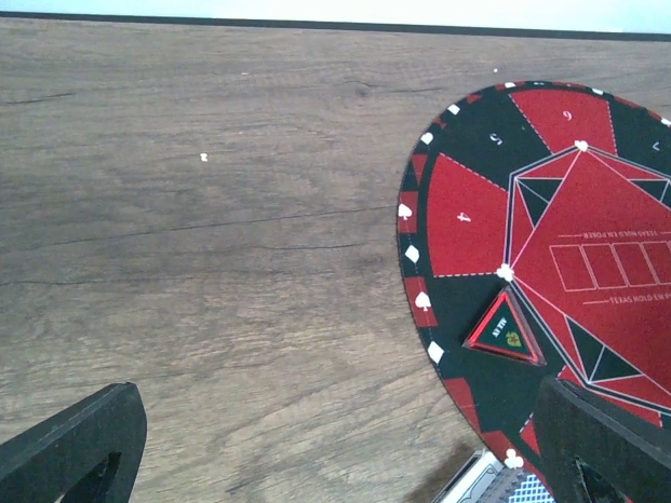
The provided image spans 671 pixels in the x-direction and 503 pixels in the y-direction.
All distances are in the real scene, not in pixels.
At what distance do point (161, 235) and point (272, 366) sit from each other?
131 mm

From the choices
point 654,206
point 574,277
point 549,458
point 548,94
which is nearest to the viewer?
point 549,458

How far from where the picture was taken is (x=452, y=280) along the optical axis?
0.361 m

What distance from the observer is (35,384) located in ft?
0.871

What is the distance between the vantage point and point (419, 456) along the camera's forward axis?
0.296m

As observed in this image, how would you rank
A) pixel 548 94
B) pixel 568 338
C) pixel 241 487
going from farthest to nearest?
pixel 548 94
pixel 568 338
pixel 241 487

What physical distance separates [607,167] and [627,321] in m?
0.181

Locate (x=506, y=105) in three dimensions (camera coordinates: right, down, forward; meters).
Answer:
(0.192, -0.165, 0.472)

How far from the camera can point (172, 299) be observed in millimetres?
306

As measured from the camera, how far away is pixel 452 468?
0.297 metres

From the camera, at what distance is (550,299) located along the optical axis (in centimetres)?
37.4

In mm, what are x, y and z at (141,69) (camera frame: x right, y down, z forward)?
(-179, -168, 387)

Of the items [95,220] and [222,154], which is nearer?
[95,220]

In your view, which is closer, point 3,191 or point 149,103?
point 3,191

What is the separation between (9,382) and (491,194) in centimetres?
41.0

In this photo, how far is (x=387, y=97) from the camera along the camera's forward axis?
1.443 ft

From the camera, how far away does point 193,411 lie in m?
0.278

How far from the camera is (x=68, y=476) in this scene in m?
0.070

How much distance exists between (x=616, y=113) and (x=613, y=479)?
0.569 m

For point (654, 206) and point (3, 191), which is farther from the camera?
point (654, 206)

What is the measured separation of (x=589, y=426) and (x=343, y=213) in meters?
0.303

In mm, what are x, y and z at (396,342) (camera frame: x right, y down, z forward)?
(47, 71, 328)

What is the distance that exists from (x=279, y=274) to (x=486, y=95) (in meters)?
0.321
